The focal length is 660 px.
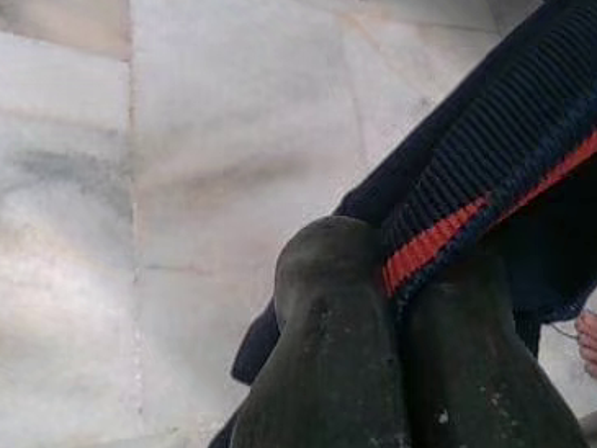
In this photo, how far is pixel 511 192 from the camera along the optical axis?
7.2cm

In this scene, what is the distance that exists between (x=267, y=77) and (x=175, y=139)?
0.175m

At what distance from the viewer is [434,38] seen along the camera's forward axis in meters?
1.083

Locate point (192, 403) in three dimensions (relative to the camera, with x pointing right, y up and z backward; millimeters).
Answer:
(-113, -191, -701)

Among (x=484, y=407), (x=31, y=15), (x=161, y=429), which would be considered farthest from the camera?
(x=31, y=15)

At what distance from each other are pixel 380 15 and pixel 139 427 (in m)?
0.738

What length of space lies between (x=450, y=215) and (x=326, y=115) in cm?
87.6

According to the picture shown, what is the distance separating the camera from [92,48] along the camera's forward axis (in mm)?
869

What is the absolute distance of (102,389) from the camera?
0.691 meters

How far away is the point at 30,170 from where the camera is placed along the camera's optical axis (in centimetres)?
76.7

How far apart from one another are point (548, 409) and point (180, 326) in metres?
0.705

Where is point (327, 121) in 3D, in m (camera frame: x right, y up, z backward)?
(0.043, 0.145, -0.933)

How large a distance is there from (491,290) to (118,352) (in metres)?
0.686

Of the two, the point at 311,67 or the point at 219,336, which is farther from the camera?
the point at 311,67

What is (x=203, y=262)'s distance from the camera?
0.784 m

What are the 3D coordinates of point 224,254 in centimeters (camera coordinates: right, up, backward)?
(-8.9, -3.7, -79.9)

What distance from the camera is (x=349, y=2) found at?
1.060 m

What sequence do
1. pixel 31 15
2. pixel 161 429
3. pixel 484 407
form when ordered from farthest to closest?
pixel 31 15 > pixel 161 429 > pixel 484 407

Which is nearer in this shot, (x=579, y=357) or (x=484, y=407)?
(x=484, y=407)

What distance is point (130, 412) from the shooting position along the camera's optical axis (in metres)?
0.692

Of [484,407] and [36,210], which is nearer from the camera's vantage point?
[484,407]

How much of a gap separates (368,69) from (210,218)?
37.0 centimetres

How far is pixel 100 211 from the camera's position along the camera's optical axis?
0.769 meters
